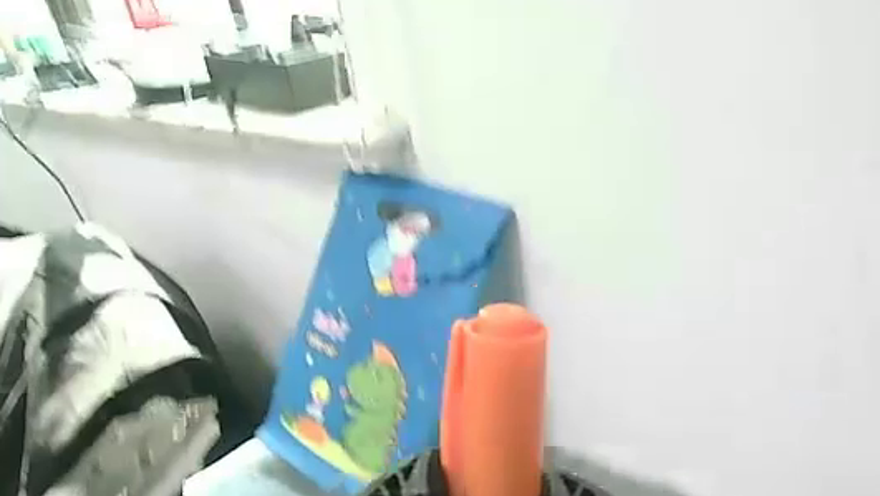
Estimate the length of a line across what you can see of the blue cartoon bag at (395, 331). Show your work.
Actual size ≈ 26.5 cm
Edge pixels: (341, 495), (443, 190)
Size in pixels = √((443 − 341)² + (495 − 190)²) = 322 px
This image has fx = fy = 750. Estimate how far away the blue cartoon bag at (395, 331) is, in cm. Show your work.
Distance = focal length × actual size / size in pixels = 750 × 26.5 / 322 = 61.7 cm
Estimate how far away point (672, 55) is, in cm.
45.2
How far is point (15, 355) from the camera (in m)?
0.72
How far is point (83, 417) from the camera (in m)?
0.73
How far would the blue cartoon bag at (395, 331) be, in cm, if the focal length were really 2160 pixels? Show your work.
Distance = focal length × actual size / size in pixels = 2160 × 26.5 / 322 = 177.8 cm
